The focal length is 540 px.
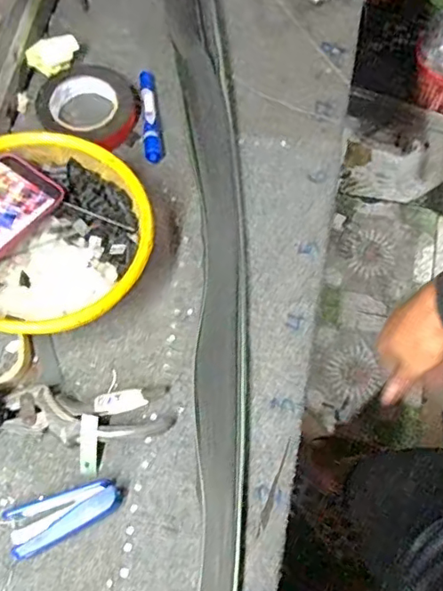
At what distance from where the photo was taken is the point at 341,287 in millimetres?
1693

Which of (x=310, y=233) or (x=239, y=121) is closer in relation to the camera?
(x=310, y=233)

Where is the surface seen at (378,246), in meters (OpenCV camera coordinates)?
(0.506, -0.148, 1.758)

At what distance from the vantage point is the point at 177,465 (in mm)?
554

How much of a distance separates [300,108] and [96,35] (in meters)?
0.291

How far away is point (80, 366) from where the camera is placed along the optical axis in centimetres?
60.6

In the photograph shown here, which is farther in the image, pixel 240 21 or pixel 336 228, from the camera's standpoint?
pixel 336 228

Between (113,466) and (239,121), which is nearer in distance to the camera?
(113,466)

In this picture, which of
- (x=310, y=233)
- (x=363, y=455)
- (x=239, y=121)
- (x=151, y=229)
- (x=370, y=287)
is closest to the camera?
(x=151, y=229)

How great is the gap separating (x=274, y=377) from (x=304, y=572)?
930 mm

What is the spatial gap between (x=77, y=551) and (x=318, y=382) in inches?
44.90

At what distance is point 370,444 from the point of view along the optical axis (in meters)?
1.455

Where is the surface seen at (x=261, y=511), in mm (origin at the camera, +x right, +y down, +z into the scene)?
(41, 224, 532)

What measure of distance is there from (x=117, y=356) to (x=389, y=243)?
1.351m

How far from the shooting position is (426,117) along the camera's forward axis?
1901 millimetres

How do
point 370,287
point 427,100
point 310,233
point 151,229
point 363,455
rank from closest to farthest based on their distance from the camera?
point 151,229 < point 310,233 < point 363,455 < point 370,287 < point 427,100

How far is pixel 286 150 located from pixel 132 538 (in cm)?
50.5

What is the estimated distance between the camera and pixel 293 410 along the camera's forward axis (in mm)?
579

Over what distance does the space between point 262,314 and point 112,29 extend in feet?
1.504

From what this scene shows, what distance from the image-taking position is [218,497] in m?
0.538

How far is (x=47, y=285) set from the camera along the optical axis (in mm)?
604

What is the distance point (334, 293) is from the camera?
1682 mm

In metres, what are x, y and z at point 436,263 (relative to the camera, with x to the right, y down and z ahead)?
(0.692, -0.096, 1.743)
